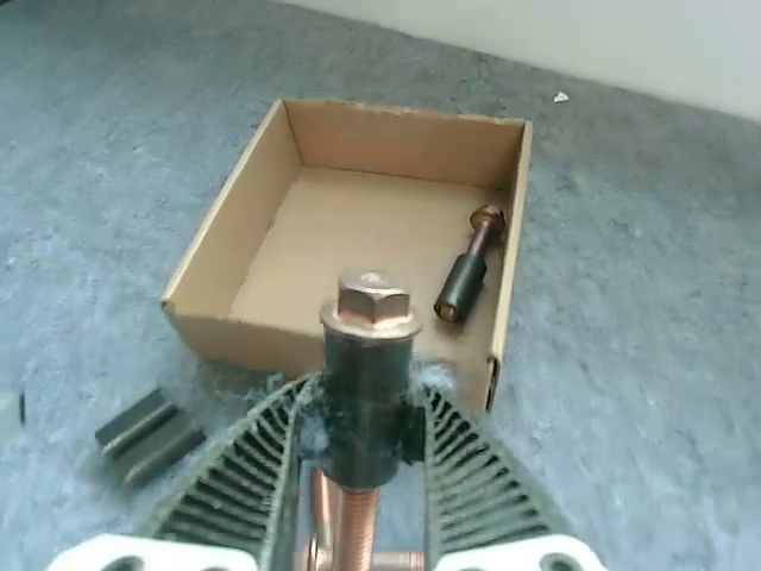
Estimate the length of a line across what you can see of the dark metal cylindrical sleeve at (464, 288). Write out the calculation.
Real size ~ 1.7 cm
Endpoints: (446, 281), (477, 294)
Size in pixels = sqrt((477 - 446)**2 + (294 - 281)**2) = 34 px
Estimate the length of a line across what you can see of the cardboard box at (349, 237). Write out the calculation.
Real size ~ 15.1 cm
Endpoints: (210, 212), (514, 267)
Size in pixels = sqrt((514 - 210)**2 + (267 - 212)**2) = 309 px
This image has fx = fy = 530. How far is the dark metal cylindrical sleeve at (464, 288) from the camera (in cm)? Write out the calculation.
Depth = focal length * real size / size in pixels = 530 * 1.7 / 34 = 26.5 cm
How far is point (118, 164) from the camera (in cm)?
38.0
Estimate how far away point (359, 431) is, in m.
0.11
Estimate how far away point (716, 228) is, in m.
0.31
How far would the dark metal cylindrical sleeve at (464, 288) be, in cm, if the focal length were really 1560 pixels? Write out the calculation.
Depth = focal length * real size / size in pixels = 1560 * 1.7 / 34 = 78.0 cm
